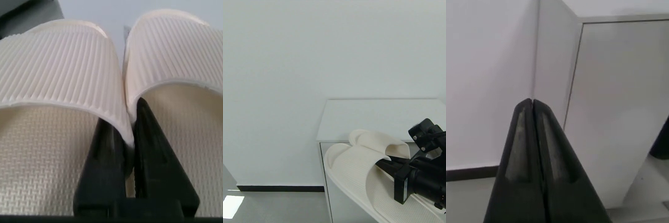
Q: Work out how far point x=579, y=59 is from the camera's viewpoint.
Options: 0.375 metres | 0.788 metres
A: 0.375 metres
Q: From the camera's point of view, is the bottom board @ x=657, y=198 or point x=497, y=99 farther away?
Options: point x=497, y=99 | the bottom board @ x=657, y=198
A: the bottom board @ x=657, y=198
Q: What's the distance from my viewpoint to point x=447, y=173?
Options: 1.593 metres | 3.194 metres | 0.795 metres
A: 0.795 metres
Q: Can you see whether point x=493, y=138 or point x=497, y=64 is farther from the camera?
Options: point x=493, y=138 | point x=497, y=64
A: point x=493, y=138
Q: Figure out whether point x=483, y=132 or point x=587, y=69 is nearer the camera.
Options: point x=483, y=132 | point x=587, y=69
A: point x=587, y=69
